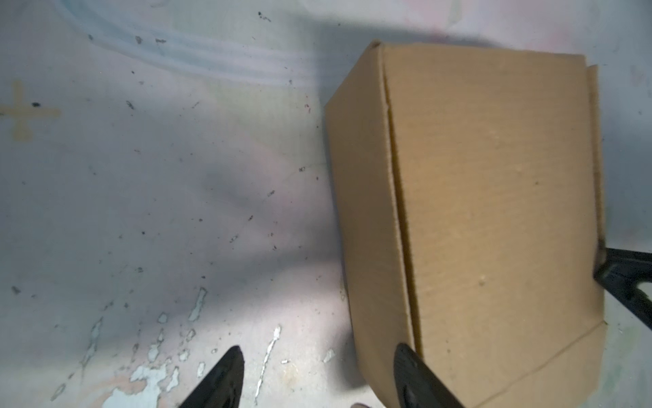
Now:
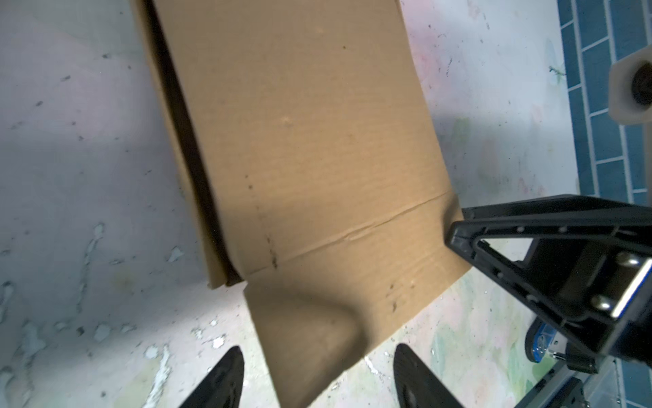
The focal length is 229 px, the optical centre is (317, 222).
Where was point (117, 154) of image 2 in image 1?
[298, 261]
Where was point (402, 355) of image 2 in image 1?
on the gripper
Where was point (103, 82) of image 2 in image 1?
[296, 194]
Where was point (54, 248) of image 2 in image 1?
[245, 347]
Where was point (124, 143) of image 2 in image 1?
[304, 251]
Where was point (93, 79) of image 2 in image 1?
[290, 191]
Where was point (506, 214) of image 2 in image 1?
moved
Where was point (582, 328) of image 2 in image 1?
moved
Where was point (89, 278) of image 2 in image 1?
[265, 375]
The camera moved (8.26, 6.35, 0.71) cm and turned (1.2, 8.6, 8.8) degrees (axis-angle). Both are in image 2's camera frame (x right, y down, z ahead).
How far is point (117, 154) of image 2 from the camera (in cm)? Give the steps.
In image 1: (298, 261)
Lens distortion: small
Corrected for the turn = (298, 261) rotated by (-1.2, -8.6, -8.8) degrees = (269, 272)
Disparity in x = 269 - 117 = 152 px
Pixels from centre = 269 - 317 = -48 px
Depth = (focal length * move right - pixels from centre * move ahead) / disparity = (229 * 8.26 - (-48) * 0.71) / 152 = (1891.54 - (-34.08)) / 152 = 1925.62 / 152 = 12.7 cm
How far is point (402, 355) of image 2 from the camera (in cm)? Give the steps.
In image 1: it moves with the camera, so can't triangulate
Estimated depth: about 8.5 cm
